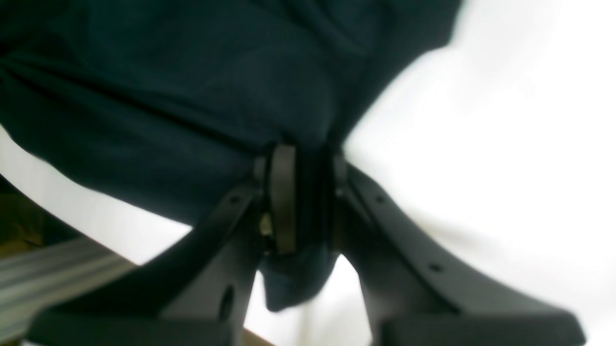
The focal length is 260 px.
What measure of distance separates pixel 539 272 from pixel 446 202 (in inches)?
2.23

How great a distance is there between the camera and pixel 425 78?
13.8cm

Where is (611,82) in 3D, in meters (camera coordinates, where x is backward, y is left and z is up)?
(-0.114, -0.135, 0.041)

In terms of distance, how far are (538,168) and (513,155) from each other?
13 millimetres

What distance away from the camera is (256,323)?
0.668 feet

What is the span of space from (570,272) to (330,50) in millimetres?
162

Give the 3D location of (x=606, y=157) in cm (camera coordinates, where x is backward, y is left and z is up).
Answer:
(-11.9, -13.7, 0.7)

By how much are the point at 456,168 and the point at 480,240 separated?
0.135 ft

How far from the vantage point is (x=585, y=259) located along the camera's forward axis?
0.13 meters

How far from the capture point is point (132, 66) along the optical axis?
15.9 centimetres

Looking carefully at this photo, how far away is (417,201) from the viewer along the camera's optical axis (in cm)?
14.9

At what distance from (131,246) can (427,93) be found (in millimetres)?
270

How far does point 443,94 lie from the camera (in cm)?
13.7

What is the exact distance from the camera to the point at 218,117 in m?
0.15

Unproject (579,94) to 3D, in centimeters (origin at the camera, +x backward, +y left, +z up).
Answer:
(-11.9, -12.4, 3.6)

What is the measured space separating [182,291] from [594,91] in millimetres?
178

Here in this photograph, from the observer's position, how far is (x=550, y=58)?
0.395 feet

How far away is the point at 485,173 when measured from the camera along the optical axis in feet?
0.45
